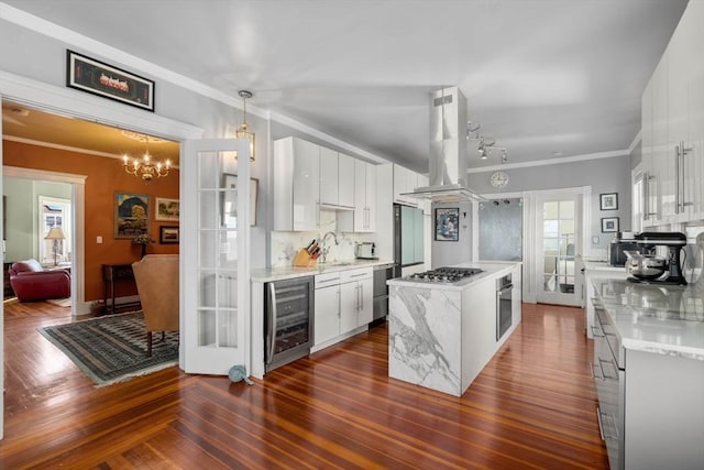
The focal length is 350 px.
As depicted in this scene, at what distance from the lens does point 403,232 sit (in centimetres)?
529

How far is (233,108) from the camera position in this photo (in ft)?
11.7

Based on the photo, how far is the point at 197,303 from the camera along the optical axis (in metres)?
3.13

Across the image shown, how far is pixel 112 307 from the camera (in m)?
5.54

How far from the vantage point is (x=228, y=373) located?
9.92ft

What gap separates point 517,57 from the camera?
272 centimetres

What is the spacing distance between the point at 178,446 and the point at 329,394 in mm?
1060

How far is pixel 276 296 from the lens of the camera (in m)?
3.13

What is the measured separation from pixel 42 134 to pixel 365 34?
5.03 metres

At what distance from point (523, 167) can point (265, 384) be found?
18.9ft

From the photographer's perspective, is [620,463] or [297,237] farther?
[297,237]

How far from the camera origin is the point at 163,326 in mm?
3535

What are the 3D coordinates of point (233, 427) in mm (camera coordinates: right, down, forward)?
(-758, 1235, 2219)

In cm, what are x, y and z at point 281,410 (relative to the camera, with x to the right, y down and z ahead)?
(-50, 123, 244)

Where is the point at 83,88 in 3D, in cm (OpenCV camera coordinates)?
(-188, -103, 242)

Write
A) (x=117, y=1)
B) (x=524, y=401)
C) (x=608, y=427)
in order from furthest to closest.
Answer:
(x=524, y=401)
(x=117, y=1)
(x=608, y=427)

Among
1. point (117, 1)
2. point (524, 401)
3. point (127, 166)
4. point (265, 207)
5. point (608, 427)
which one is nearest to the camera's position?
point (608, 427)

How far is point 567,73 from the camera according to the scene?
2986mm

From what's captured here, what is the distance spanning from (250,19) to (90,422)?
2.86 meters

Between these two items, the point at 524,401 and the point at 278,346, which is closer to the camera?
the point at 524,401

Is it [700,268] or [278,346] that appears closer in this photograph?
[700,268]

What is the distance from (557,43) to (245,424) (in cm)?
343

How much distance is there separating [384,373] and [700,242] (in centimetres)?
250
